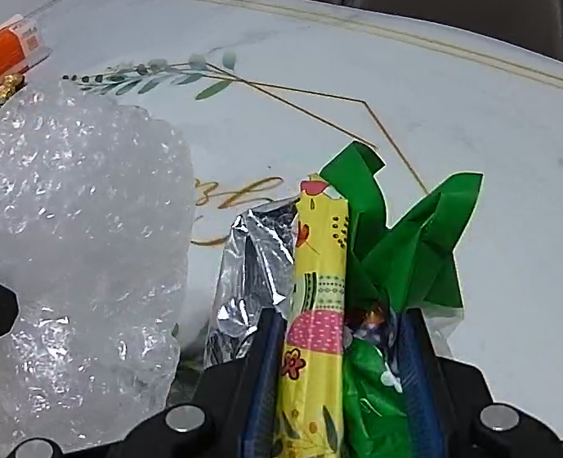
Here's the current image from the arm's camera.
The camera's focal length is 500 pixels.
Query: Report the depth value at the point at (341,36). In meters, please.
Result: about 0.617 m
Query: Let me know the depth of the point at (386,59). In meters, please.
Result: about 0.563 m
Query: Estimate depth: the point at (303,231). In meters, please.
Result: about 0.120 m
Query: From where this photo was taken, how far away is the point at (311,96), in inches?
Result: about 20.7 in
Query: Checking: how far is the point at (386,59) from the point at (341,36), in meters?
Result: about 0.086 m
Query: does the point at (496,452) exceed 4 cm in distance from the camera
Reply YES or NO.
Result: YES
